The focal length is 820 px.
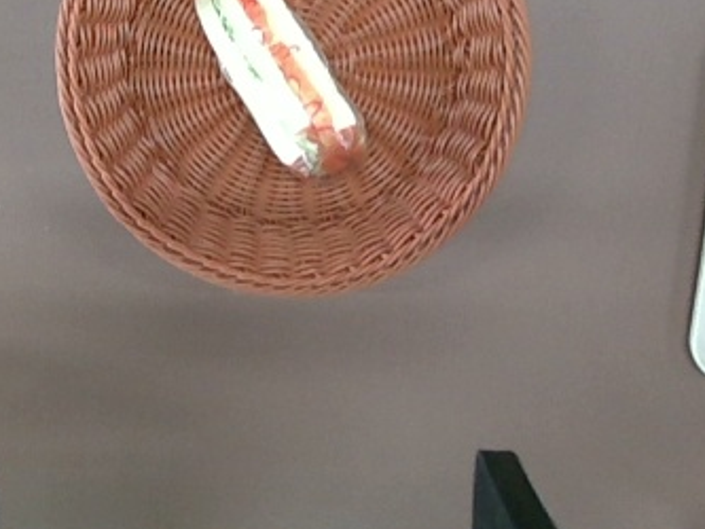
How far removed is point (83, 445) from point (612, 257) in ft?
1.37

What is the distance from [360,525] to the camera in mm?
656

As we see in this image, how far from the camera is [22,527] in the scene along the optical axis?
2.108 ft

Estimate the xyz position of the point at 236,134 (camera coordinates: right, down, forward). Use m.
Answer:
(-0.080, -0.089, 0.551)

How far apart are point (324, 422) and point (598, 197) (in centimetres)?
25.8

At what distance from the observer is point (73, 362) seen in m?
0.61

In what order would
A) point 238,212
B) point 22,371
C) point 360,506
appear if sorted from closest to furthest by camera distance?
point 238,212 < point 22,371 < point 360,506

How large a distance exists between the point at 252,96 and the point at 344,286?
14.6 centimetres

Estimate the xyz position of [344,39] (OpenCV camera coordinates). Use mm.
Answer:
(-6, -148, 529)

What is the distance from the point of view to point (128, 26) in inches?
20.57

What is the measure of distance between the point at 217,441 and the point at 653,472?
1.093 ft

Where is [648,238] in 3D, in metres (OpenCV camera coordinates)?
(0.211, -0.020, 0.600)

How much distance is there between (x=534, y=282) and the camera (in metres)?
0.61

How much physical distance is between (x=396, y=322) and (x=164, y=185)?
0.20 metres

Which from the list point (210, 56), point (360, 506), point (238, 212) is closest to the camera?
point (210, 56)

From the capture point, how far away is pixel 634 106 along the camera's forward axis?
57.3cm

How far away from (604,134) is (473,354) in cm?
18.4

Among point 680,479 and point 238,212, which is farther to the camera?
point 680,479

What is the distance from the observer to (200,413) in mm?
622

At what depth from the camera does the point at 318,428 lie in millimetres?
630

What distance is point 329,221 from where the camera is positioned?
0.57m

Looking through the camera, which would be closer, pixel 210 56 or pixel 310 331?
pixel 210 56

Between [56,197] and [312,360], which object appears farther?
[312,360]
